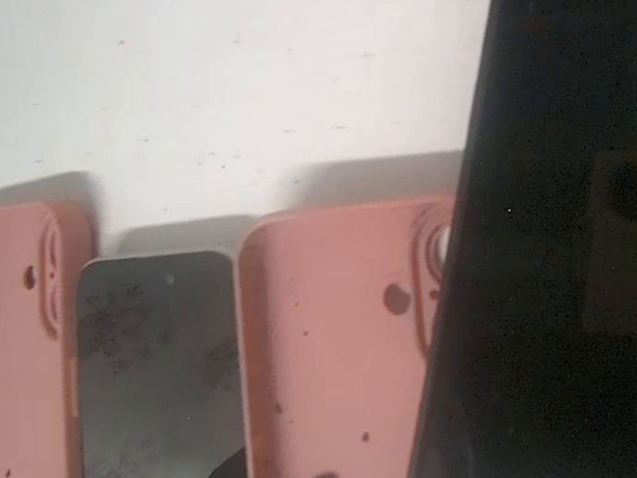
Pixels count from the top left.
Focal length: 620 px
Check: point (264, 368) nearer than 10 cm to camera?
no
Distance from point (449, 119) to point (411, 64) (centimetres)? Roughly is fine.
2 cm
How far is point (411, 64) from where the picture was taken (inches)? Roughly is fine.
6 in
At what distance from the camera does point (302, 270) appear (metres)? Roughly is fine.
0.18 m
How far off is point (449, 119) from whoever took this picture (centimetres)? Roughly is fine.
15 cm
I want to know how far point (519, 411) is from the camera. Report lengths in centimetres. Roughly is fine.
14 cm
